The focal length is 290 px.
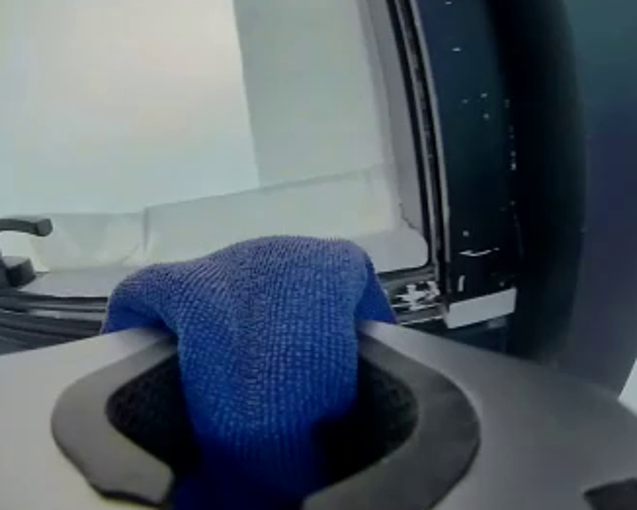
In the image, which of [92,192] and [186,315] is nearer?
[186,315]

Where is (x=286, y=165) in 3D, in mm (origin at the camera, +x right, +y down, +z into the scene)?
(-22, -62, 198)

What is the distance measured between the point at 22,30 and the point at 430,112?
35.3 centimetres

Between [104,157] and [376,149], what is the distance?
8.44 inches

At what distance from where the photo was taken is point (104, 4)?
0.14m

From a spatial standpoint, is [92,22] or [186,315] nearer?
[186,315]

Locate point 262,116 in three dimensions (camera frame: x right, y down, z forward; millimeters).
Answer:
(-37, -94, 184)

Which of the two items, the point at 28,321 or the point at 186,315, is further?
the point at 28,321

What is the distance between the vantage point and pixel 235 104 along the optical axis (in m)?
0.18

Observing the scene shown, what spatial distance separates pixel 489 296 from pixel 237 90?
0.20 m

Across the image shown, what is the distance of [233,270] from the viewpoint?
0.08 metres

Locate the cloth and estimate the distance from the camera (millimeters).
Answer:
(253, 321), 73 millimeters

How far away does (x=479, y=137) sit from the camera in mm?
115

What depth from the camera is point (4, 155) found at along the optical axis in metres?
0.18

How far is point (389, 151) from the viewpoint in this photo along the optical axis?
0.19 m

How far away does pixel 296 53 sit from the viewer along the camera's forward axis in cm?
16.6

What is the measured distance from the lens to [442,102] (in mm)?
110

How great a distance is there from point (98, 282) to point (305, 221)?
0.18m
